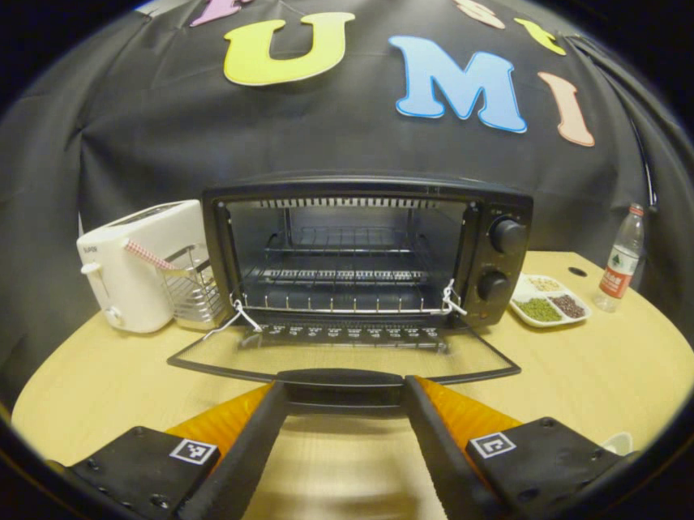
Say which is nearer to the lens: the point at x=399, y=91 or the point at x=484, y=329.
the point at x=484, y=329
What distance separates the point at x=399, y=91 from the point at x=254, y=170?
391 millimeters
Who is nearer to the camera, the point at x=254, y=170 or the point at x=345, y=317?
the point at x=345, y=317
